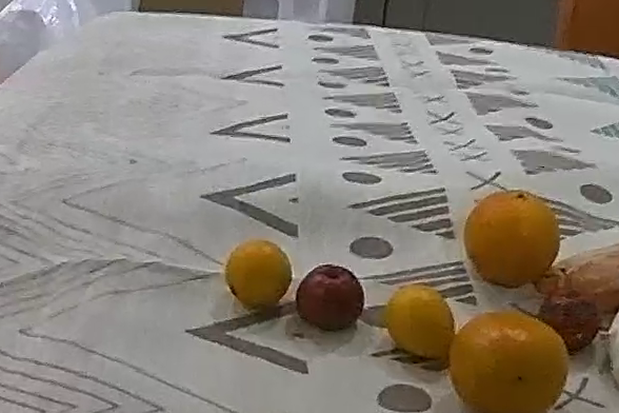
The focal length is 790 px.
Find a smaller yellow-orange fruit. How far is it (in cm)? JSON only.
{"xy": [420, 322], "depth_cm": 27.4}
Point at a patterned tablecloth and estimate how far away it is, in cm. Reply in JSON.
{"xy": [65, 199], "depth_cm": 32.8}
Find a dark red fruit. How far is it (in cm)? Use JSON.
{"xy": [331, 296], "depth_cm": 28.2}
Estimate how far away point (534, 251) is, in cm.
31.7
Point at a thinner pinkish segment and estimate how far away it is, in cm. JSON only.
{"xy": [613, 268], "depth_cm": 31.7}
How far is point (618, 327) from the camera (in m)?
0.289
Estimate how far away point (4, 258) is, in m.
0.288
